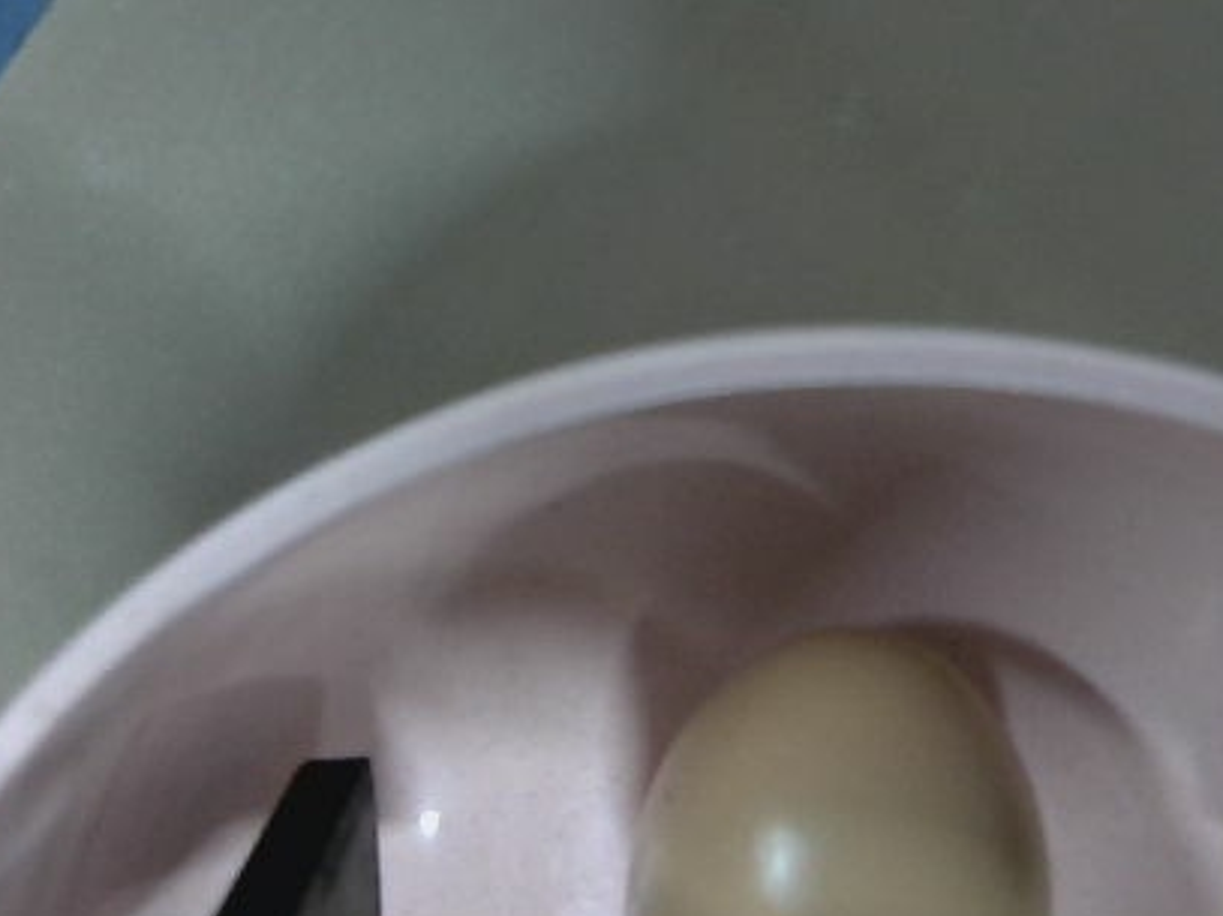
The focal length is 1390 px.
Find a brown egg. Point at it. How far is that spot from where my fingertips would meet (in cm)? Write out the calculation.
Where the fingertips would meet: at (798, 790), depth ≈ 16.0 cm
Brown egg: at (839, 848), depth ≈ 13.3 cm
Forward = object depth - fingertip depth = 13.3 - 16.0 = -2.7 cm
Right of the fingertips ≈ 0.2 cm
Down from the fingertips ≈ -0.4 cm
Distance = √(forward² + right² + down²) = √((-2.7)² + 0.2² + (-0.4)²) = 2.7 cm
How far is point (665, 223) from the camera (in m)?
0.158
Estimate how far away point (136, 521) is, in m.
0.163
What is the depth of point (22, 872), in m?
0.158
